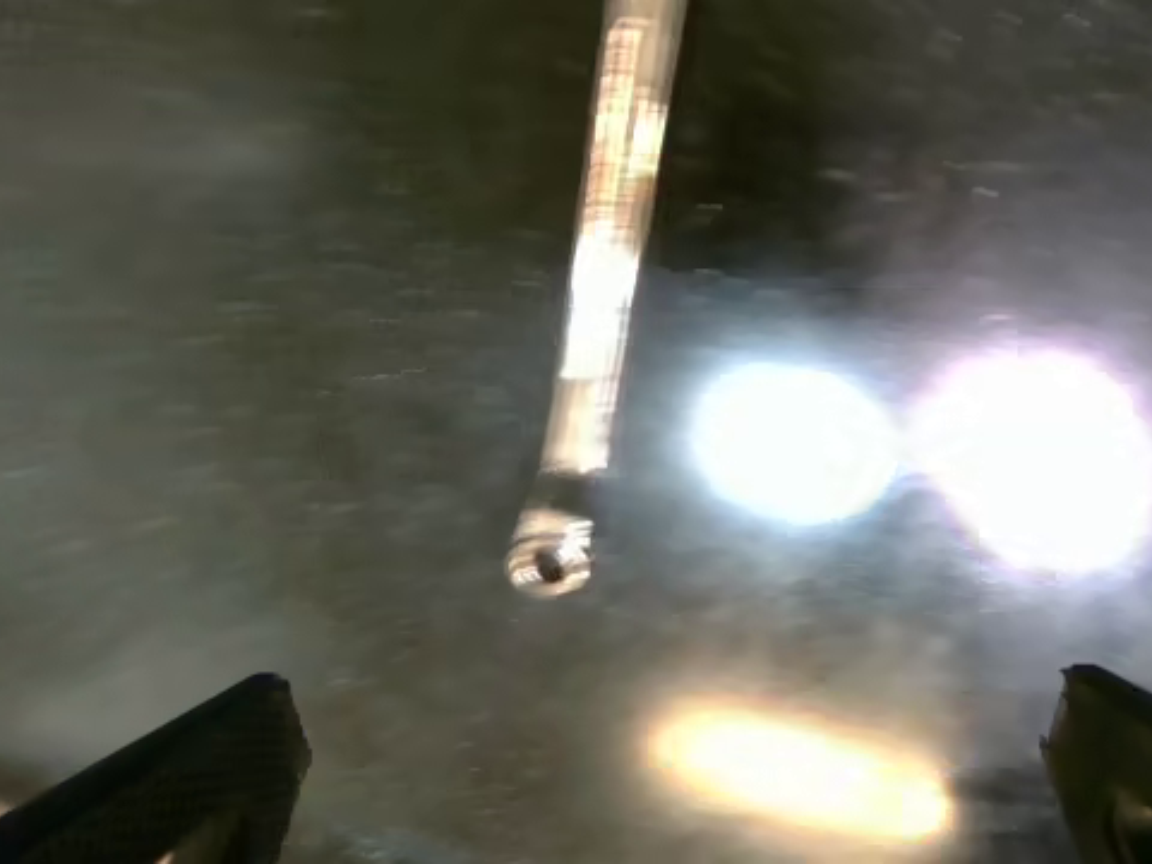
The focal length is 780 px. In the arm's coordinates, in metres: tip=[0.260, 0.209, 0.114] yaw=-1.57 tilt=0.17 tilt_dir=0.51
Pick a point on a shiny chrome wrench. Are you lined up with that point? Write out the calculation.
Shiny chrome wrench: pixel (553, 514)
Going straight down, the gripper lands at: (720, 444)
Error right in the picture ≈ -0.046 m
Error up in the picture ≈ -0.023 m
Picture right, in the arm's axes = (cos(yaw), sin(yaw)) = (cos(-1.57), sin(-1.57)) = (0.001, -1.000)
Picture up, in the arm's axes = (-sin(yaw), cos(yaw)) = (1.000, 0.001)
Move = error right · picture right + error up · picture up = -0.046 · (0.001, -1.000) + (-0.023) · (1.000, 0.001) = (-0.023, 0.046) m
Target = tip + move = (0.260, 0.209) + (-0.023, 0.046) = (0.237, 0.255) m
Length of the move = √((-0.023)² + 0.046²) = 0.051 m
Lined up (within 0.02 m)? 0.051 ≥ 0.02, so no
